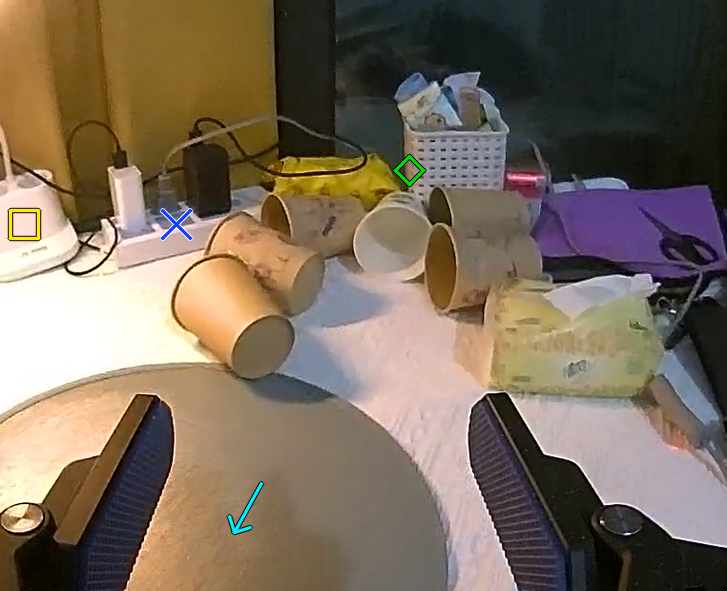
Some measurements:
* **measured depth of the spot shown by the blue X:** 56.4 cm
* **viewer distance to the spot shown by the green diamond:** 58.2 cm
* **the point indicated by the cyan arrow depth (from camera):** 29.3 cm
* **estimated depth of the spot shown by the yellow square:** 52.8 cm
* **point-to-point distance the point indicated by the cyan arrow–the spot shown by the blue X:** 35.6 cm
